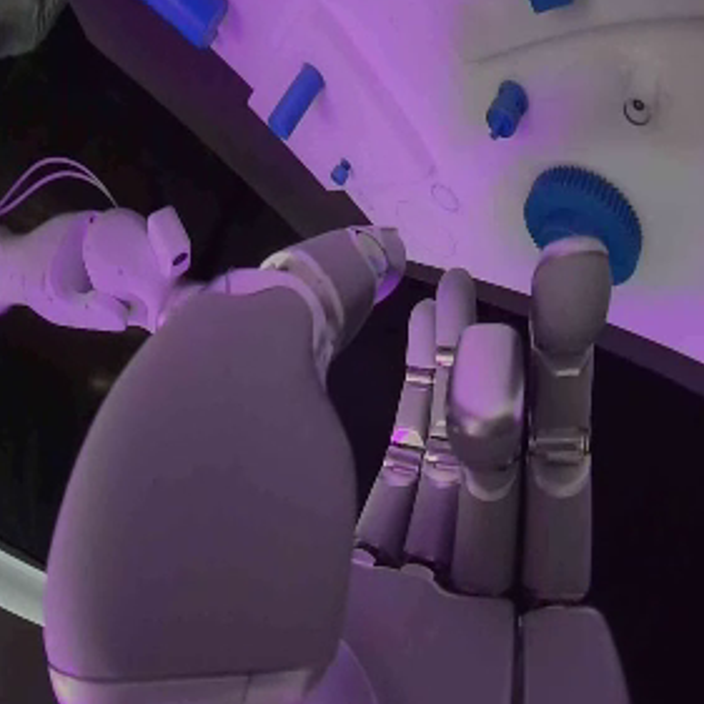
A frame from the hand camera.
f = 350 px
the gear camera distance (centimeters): 12.5
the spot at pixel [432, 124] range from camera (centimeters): 16.9
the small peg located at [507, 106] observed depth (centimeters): 11.6
